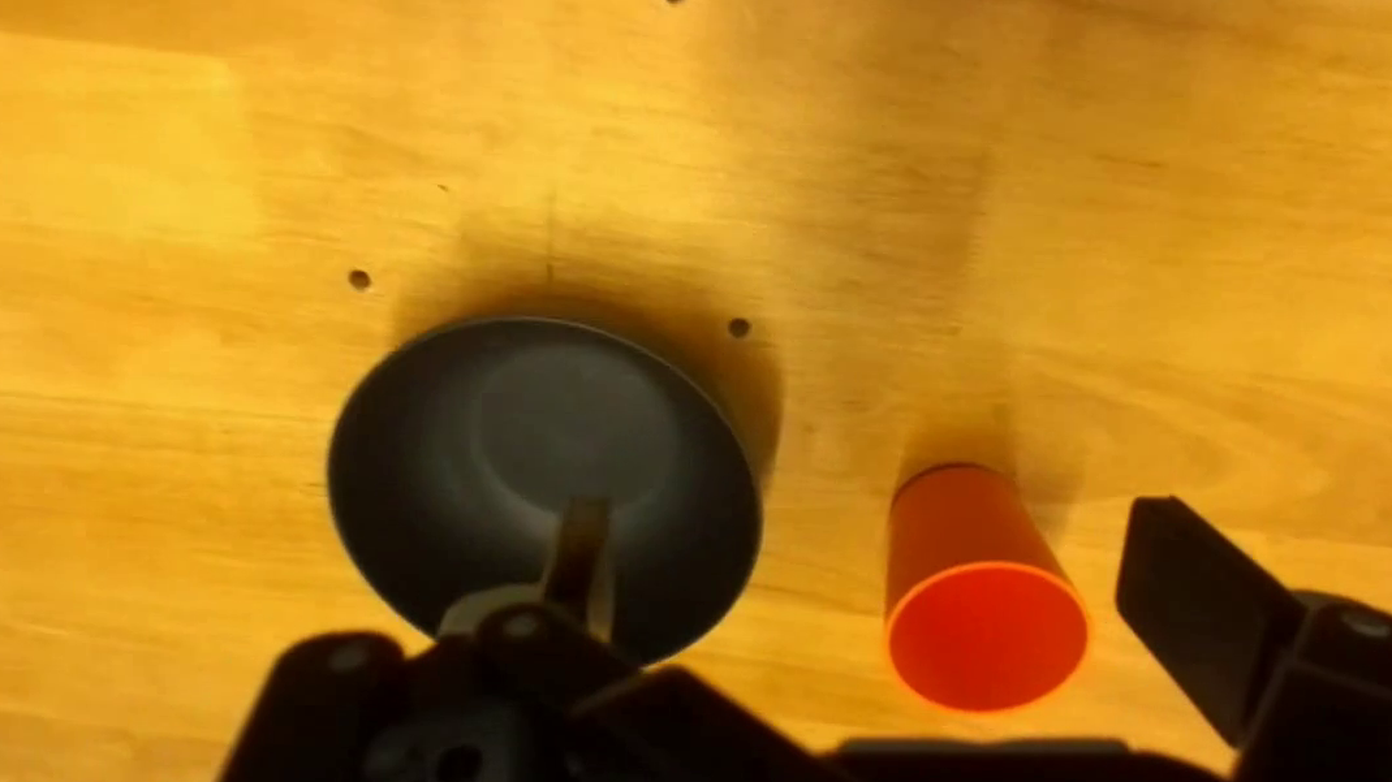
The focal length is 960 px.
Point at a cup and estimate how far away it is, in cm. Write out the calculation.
Location: (987, 621)
Edge pixels: (987, 469), (987, 711)
Size in pixels = 711 - 469 = 242 px
Actual size: about 10.1 cm
Depth = focal length * actual size / size in pixels = 960 * 10.1 / 242 = 40.1 cm
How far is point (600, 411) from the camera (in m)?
0.421
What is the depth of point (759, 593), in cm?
46.9
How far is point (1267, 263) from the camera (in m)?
0.366
